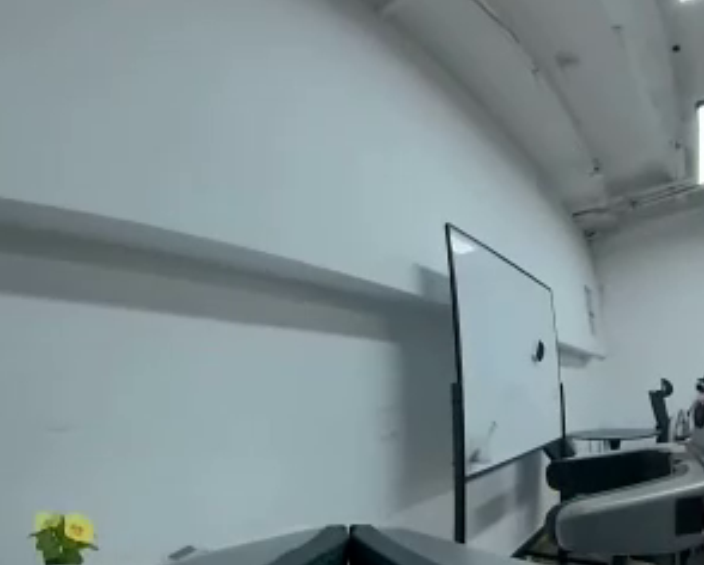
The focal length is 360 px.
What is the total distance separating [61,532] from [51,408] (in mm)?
317

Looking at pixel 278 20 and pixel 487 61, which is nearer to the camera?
pixel 278 20

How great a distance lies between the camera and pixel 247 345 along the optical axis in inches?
38.84

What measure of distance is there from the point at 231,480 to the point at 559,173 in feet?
12.549

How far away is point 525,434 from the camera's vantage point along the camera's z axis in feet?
4.648

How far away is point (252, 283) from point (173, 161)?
16.04 inches

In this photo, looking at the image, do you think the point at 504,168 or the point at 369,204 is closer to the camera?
the point at 369,204

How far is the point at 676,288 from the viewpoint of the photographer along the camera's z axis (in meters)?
3.504

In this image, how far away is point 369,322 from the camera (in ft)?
4.476

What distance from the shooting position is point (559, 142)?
292.9 centimetres

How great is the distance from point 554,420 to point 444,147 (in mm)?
1593

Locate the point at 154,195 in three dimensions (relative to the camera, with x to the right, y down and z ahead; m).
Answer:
(-0.440, -0.207, 0.754)

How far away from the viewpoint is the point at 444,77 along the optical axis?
7.274 ft

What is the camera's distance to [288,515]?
2.983ft

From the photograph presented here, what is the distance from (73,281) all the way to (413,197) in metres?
1.253

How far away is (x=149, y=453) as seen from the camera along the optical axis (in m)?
0.719

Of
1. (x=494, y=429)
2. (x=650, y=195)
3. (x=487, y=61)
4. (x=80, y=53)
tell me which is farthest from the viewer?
(x=650, y=195)

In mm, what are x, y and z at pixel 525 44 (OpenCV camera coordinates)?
(1178, -1673, 2197)

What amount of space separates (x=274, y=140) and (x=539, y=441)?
1.726 meters

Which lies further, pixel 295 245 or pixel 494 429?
pixel 494 429

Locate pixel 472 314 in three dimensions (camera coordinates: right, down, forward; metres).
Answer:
(0.443, 0.112, 1.281)

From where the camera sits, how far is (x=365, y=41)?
1.633 meters

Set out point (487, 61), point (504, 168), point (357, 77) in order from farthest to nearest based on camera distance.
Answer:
point (504, 168) > point (487, 61) > point (357, 77)
